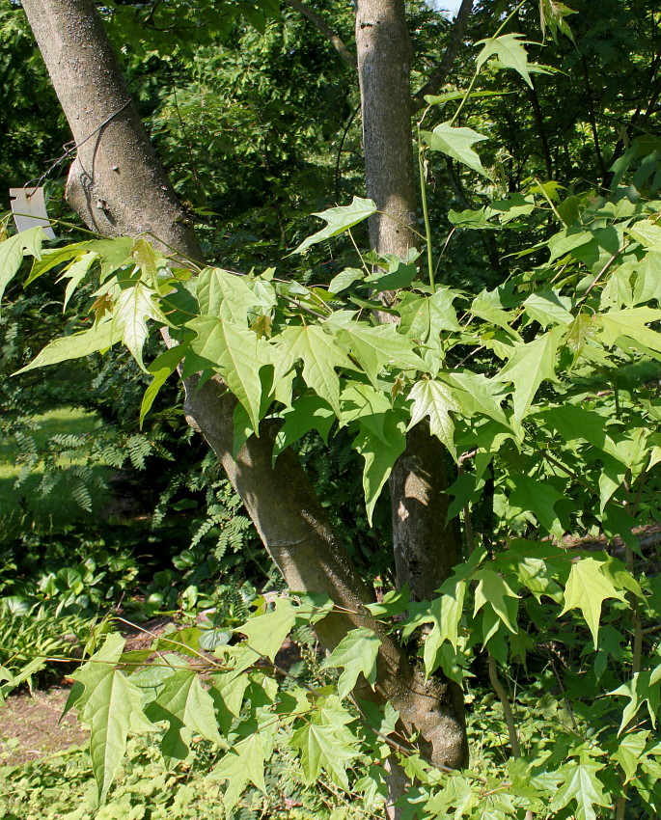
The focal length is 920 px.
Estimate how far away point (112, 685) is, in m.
1.119
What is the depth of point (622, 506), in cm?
138.7
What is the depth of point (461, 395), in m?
1.089
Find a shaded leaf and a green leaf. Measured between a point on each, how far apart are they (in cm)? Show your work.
Shaded leaf: at (76, 345), depth ≈ 107.3 cm
Green leaf: at (108, 711), depth ≈ 109.9 cm
Gap in the image plane ≈ 43.8 cm
Depth gap = 109.9 - 107.3 = 2.6 cm
Total distance = sqrt(gap in the image plane^2 + depth gap^2) = sqrt(43.8^2 + 2.6^2) = 43.9 cm
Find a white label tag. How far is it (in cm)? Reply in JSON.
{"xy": [30, 209], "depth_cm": 118.6}
